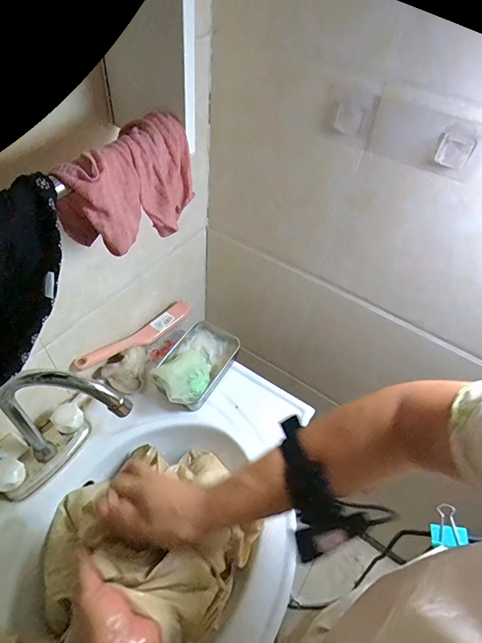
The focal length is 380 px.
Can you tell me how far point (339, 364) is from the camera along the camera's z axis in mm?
783

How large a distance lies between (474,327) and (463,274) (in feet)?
0.339

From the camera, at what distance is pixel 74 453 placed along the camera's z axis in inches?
22.97

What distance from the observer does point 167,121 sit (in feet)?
1.186

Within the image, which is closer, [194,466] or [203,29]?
[203,29]

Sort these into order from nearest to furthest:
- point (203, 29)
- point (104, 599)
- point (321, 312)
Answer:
point (104, 599) → point (203, 29) → point (321, 312)

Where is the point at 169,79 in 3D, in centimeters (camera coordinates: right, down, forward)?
(-6.5, -21.8, 34.6)

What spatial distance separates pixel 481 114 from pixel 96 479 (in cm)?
66.8

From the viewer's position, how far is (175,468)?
0.545 m

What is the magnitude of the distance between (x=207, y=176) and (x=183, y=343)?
286 mm

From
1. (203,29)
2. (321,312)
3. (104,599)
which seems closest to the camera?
(104,599)

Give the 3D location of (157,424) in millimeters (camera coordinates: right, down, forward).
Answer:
(-135, 165, 618)

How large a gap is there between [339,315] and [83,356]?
433mm

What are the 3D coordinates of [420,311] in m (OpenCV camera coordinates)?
(0.272, -0.015, 0.579)

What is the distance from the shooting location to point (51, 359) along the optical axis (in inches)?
21.37

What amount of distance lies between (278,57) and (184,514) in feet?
1.641

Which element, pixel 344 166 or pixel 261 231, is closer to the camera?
pixel 344 166

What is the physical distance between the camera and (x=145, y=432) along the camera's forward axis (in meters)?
0.615

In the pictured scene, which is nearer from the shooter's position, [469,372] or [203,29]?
[203,29]

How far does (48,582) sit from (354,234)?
620 mm

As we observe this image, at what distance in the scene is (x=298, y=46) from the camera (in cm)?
41.7

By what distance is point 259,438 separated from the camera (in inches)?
23.77

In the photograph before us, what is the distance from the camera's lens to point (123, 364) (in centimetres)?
63.7
